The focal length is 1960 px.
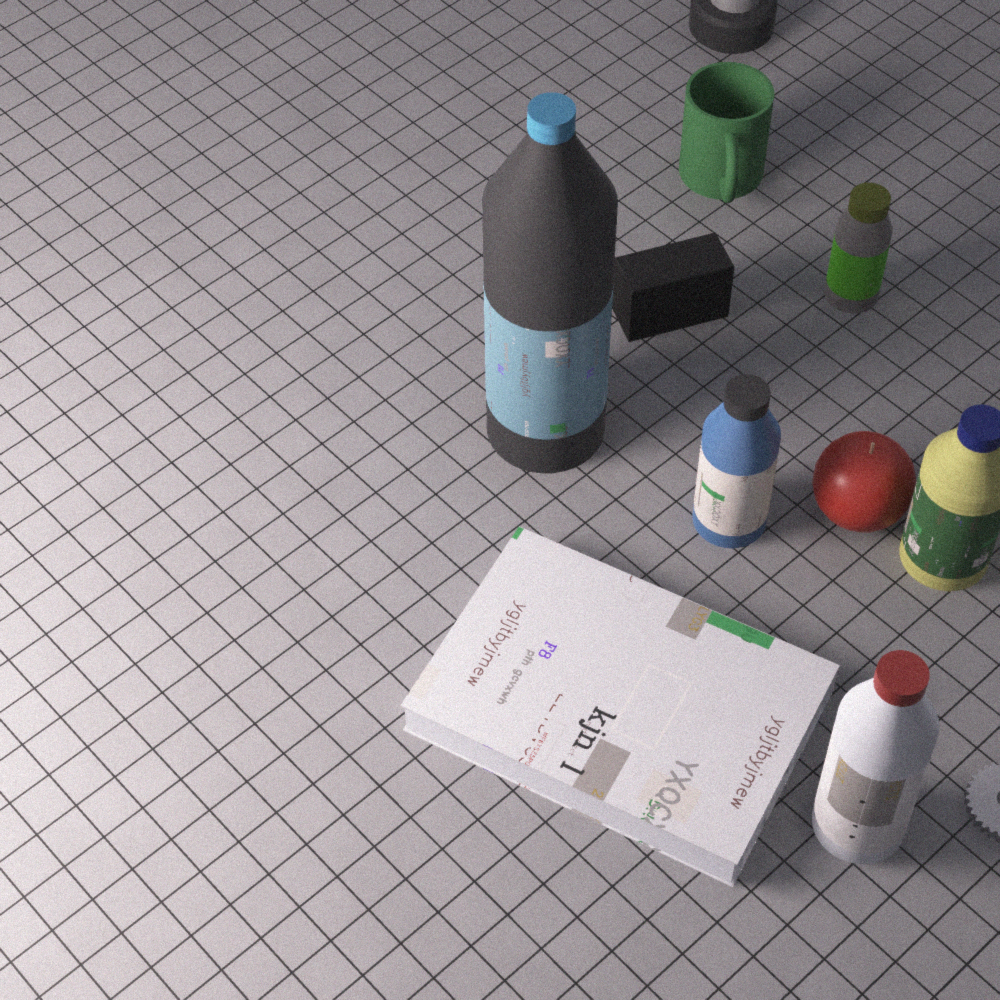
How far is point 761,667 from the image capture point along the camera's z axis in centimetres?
129.0

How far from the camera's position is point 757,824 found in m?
1.221

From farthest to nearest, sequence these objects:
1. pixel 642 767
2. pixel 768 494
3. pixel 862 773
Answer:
pixel 768 494, pixel 642 767, pixel 862 773

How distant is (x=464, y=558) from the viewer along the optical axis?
1.383 metres

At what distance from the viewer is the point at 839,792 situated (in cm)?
118.8

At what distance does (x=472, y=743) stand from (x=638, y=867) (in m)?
0.132

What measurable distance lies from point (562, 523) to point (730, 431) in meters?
0.160

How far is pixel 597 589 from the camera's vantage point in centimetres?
132.8

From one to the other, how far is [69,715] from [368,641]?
0.206m

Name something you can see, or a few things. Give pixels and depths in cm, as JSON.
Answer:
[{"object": "bottle", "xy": [860, 250], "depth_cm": 146.4}]

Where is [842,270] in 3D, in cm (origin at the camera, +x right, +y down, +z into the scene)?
(26.0, -17.4, 148.9)

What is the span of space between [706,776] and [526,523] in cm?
25.1

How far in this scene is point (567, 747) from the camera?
125.5 cm

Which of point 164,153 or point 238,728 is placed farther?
point 164,153

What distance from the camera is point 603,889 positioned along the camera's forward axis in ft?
4.038

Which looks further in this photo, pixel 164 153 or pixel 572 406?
pixel 164 153

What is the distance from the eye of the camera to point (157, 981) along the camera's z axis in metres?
1.196

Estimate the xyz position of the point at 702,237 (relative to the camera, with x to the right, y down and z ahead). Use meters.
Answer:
(0.154, -0.200, 1.490)
